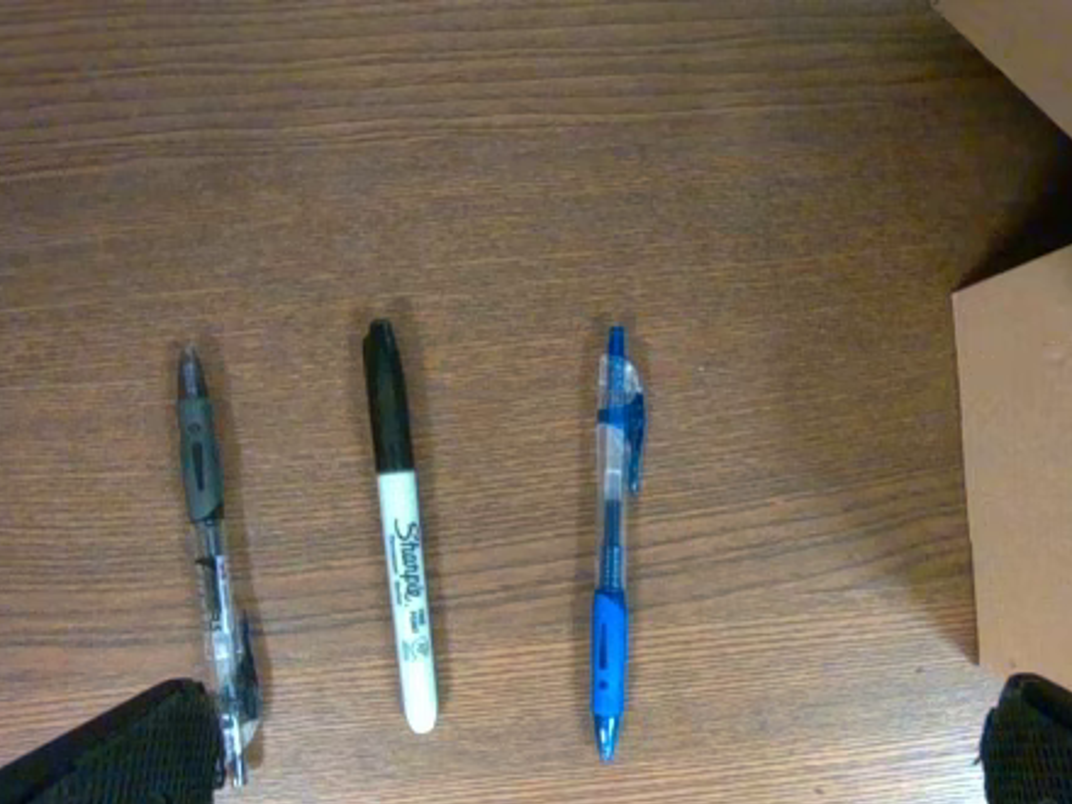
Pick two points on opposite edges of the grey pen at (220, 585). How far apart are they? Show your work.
Real size ≈ 14.5 cm
Endpoints: (187, 349), (247, 779)
Size in the image = √((247 − 187)² + (779 − 349)²) = 434 px
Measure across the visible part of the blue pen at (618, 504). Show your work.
Real size ≈ 13.9 cm
Endpoints: (611, 759), (623, 345)
Size in the image = √((623 − 611)² + (759 − 345)²) = 414 px
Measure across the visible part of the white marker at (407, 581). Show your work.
Real size ≈ 13.7 cm
Endpoints: (378, 320), (425, 731)
Size in the image = √((425 − 378)² + (731 − 320)²) = 414 px
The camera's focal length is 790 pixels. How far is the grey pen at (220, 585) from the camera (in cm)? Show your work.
Depth = focal length × real size / size in the image = 790 × 14.5 / 434 = 26.4 cm
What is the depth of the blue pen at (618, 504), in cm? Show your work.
Depth = focal length × real size / size in the image = 790 × 13.9 / 414 = 26.5 cm
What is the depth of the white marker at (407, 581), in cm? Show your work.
Depth = focal length × real size / size in the image = 790 × 13.7 / 414 = 26.1 cm
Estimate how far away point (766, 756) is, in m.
0.272
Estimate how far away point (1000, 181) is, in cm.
28.0
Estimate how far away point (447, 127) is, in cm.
27.2
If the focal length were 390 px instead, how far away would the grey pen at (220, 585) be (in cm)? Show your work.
Depth = focal length × real size / size in the image = 390 × 14.5 / 434 = 13.0 cm
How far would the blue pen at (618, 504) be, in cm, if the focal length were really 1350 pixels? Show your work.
Depth = focal length × real size / size in the image = 1350 × 13.9 / 414 = 45.3 cm
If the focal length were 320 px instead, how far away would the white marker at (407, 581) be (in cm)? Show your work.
Depth = focal length × real size / size in the image = 320 × 13.7 / 414 = 10.6 cm
